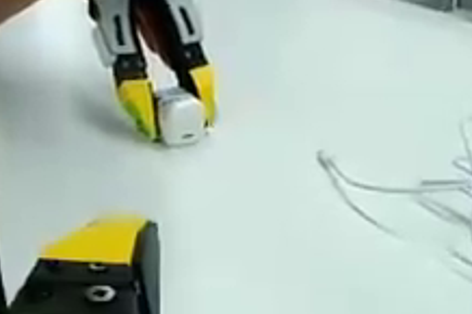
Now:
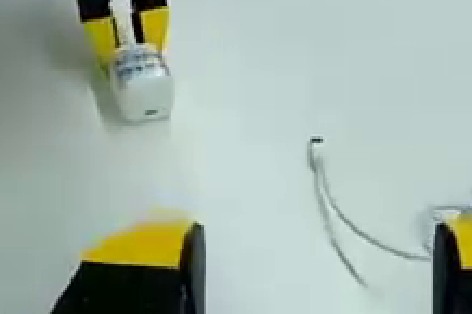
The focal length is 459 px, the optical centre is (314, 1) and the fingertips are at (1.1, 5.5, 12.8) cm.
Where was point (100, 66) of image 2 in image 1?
[136, 120]
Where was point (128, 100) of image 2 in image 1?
[169, 127]
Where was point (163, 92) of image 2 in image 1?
[197, 117]
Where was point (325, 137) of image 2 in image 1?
[330, 148]
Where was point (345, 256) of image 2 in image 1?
[362, 210]
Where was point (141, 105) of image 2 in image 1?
[180, 129]
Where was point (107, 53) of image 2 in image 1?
[145, 104]
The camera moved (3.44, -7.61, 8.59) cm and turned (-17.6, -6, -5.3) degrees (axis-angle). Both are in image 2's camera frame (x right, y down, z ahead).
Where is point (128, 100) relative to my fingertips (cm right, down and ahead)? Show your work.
Match in image 1: (169, 127)
Lens distortion: noticeable, but triangulation still works here
Without the rotation = (169, 127) rotated by (17.6, 6, 5.3) degrees = (220, -29)
Disparity in y = -29 - 100 = -129 px
Pixels from centre = -29 - 1 = -30 px
Depth = (focal length * move down - pixels from centre * move ahead) / disparity = (459 * (-7.61) - (-30) * 8.59) / (-129) = (-3492.99 - (-257.7)) / (-129) = -3235.29 / (-129) = 25.1 cm
Right of the camera: about -10.9 cm
Down from the camera: about 5.8 cm
Offset = (right, down, depth) - fingertips = (-10.9, 5.8, 25.1) - (1.1, 5.5, 12.8) = (-12.0, 0.3, 12.3) cm
Between the fingers? no
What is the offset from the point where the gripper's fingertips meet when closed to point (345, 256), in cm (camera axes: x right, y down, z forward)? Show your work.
Match in image 1: (362, 210)
Lens distortion: noticeable, but triangulation still works here
Without the rotation = (362, 210) rotated by (17.6, 6, 5.3) degrees = (393, 63)
Disparity in y = 63 - 256 = -193 px
Pixels from centre = 63 - 1 = 62 px
Depth = (focal length * move down - pixels from centre * move ahead) / disparity = (459 * (-7.61) - 62 * 8.59) / (-193) = (-3492.99 - 532.58) / (-193) = -4025.57 / (-193) = 20.9 cm
Right of the camera: about 1.6 cm
Down from the camera: about 13.1 cm
Offset = (right, down, depth) - fingertips = (1.6, 13.1, 20.9) - (1.1, 5.5, 12.8) = (0.5, 7.6, 8.1) cm
Between the fingers? no
